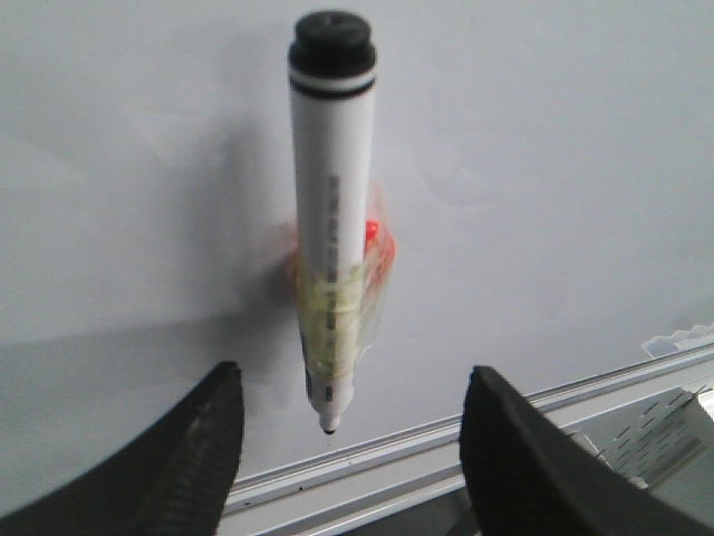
What distance lies between the marker at column 333, row 56 and the tips of the gripper? Give it in m. Answer: 0.069
